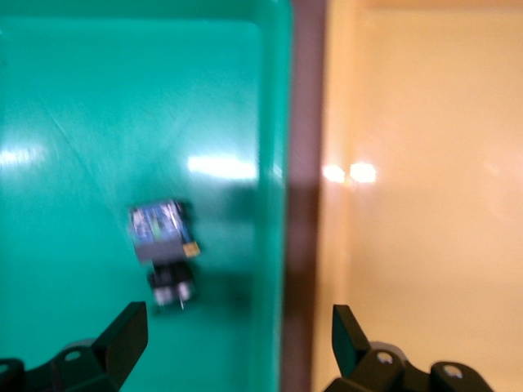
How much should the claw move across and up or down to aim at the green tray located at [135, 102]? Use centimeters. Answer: left by 8.6 cm, up by 12.2 cm
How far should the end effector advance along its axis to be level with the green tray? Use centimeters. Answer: about 9.2 cm
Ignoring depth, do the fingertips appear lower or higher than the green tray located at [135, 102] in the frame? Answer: lower
